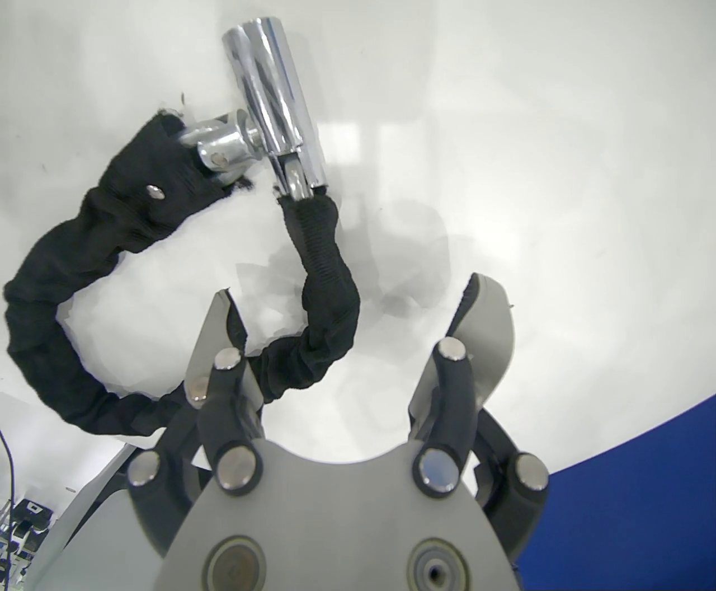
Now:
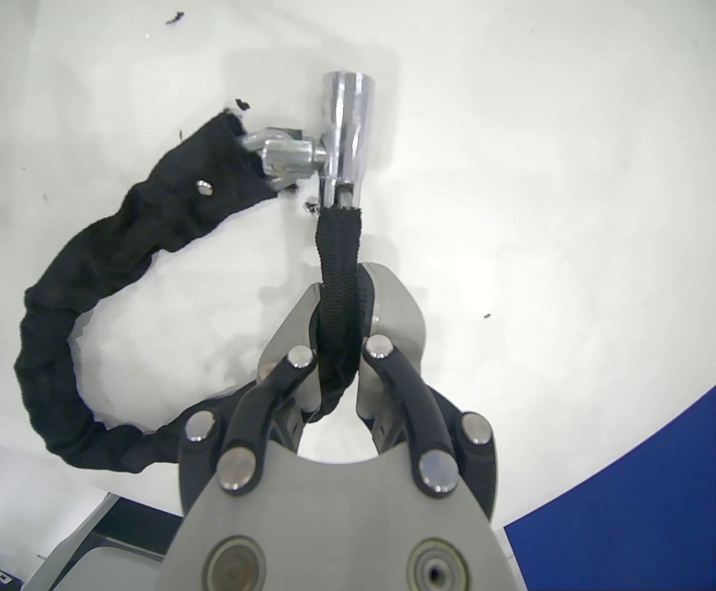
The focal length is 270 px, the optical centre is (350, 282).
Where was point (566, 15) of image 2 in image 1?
out of view
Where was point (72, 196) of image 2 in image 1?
[67, 167]
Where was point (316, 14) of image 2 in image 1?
out of view
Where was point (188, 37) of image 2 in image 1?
out of view
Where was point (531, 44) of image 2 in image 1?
out of view
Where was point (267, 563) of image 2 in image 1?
on the gripper
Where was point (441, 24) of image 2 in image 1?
out of view
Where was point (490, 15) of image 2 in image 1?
out of view
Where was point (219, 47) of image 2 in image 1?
out of view
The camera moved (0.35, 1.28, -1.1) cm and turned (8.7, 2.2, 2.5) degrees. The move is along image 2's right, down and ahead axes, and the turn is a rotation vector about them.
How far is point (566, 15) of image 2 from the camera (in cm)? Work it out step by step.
In image 1: out of view, so can't triangulate
Estimated depth: about 9.6 cm
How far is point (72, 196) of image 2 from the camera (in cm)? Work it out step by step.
In image 1: (67, 167)
Lens distortion: too large to triangulate
Estimated depth: about 12.0 cm
